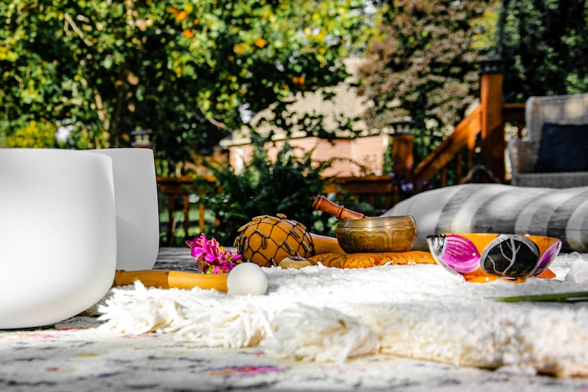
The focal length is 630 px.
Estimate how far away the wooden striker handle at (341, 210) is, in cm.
211.7
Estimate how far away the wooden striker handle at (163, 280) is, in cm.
151.8
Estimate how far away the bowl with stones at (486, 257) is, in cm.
145.7
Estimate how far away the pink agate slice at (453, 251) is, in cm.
148.3
